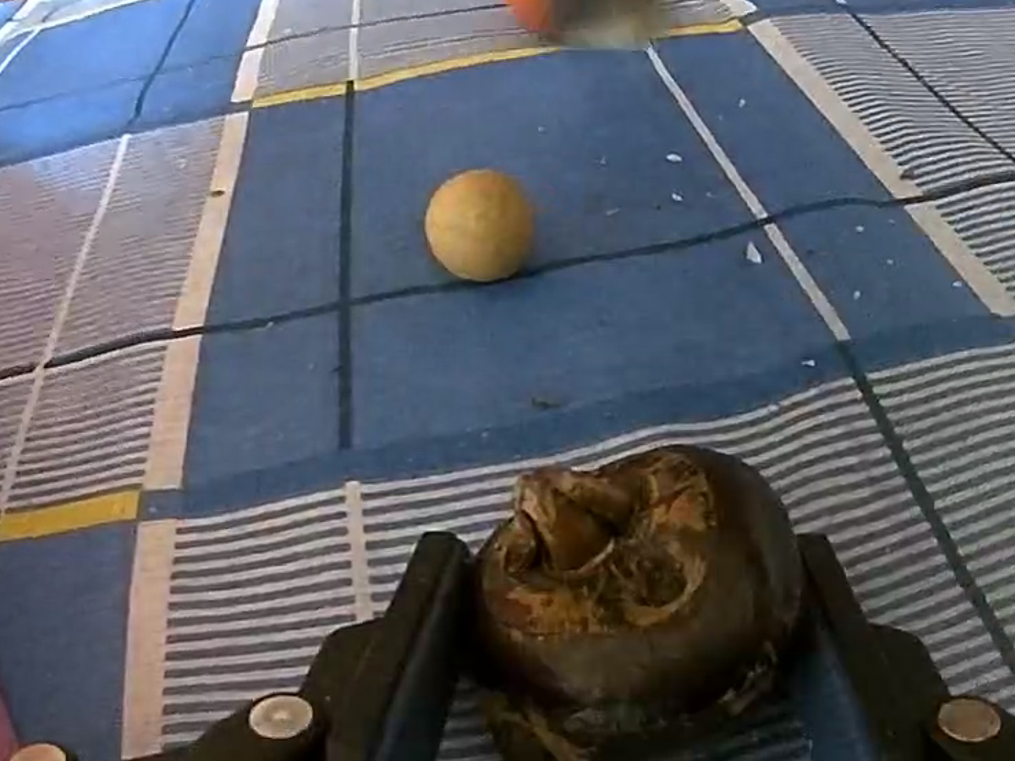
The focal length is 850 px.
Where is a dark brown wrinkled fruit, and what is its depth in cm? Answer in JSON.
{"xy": [637, 589], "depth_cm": 9.3}
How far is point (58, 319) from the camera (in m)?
0.174
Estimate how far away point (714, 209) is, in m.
0.193
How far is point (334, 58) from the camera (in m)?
0.264
